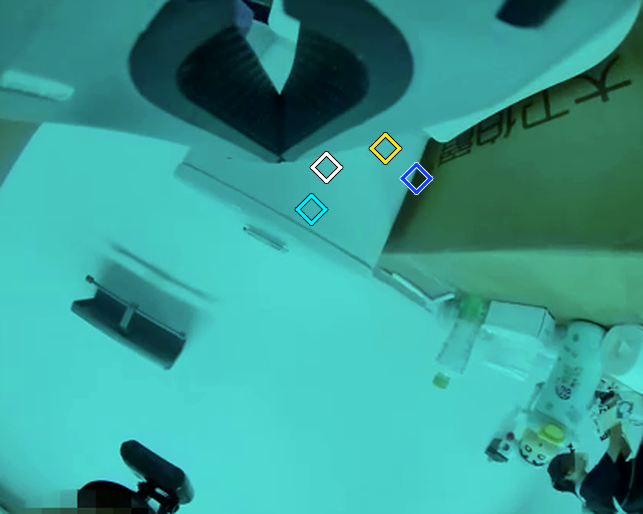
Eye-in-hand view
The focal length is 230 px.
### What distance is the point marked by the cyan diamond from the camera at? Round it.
36 cm

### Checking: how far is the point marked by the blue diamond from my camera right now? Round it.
49 cm

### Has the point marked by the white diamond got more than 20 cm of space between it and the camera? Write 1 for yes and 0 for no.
1

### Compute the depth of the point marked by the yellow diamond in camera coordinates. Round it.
41 cm

